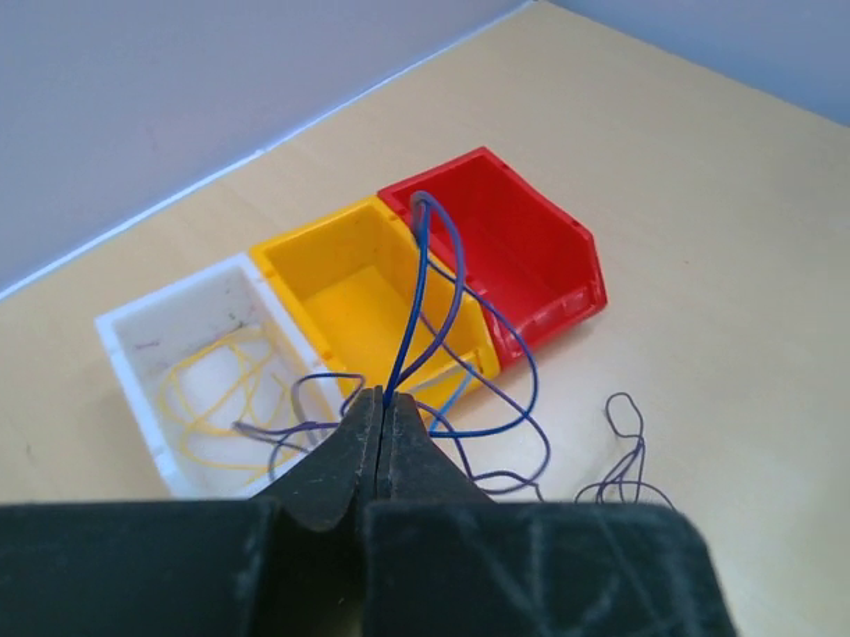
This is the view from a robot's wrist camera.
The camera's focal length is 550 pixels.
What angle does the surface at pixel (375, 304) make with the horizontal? 1 deg.
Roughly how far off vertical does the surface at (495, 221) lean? 5 deg.
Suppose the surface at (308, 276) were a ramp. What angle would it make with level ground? 88 deg.
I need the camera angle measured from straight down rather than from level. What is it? 36 deg.
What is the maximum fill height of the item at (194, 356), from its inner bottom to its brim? 2.9 in.
